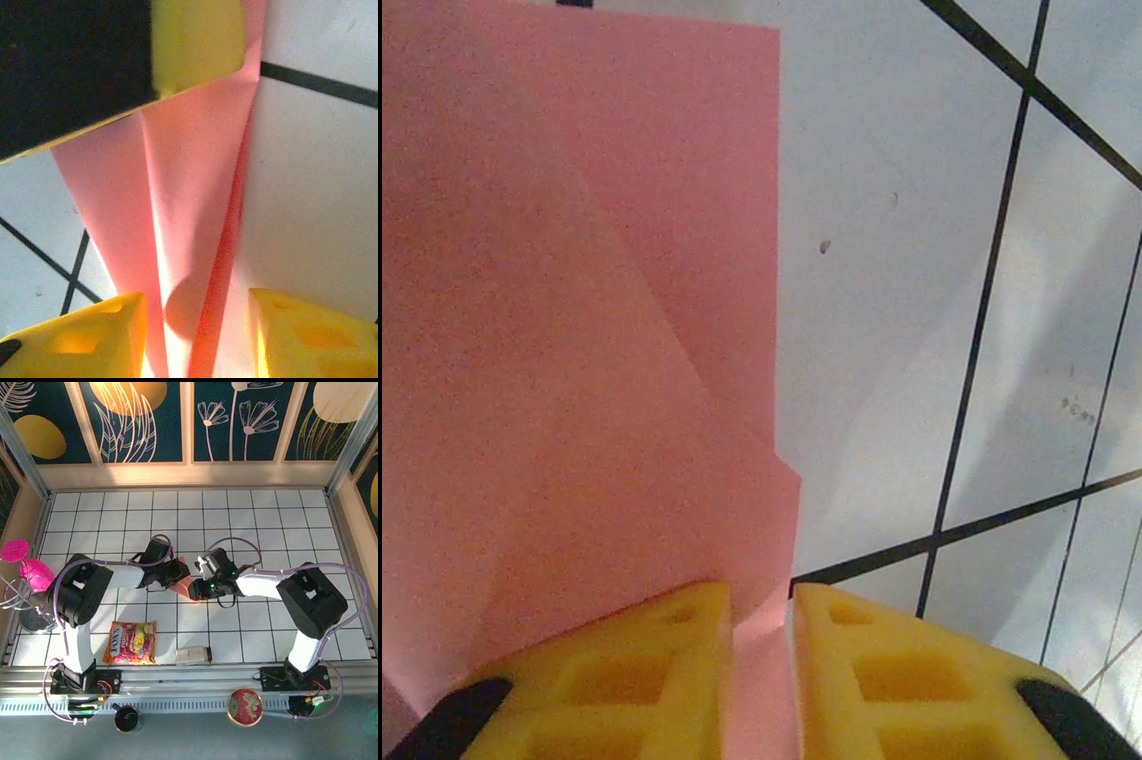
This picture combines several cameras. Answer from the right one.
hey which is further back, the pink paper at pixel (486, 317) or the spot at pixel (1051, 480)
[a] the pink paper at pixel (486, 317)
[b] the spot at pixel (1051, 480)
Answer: b
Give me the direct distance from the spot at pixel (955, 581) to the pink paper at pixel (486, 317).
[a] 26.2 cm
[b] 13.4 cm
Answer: b
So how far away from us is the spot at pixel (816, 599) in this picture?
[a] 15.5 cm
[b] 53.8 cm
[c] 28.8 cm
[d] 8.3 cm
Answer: d
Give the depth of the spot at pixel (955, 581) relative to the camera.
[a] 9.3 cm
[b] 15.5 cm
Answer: b
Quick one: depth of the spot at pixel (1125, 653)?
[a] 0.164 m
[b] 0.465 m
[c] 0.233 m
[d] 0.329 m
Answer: d
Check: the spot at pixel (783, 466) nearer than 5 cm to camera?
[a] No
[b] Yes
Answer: a
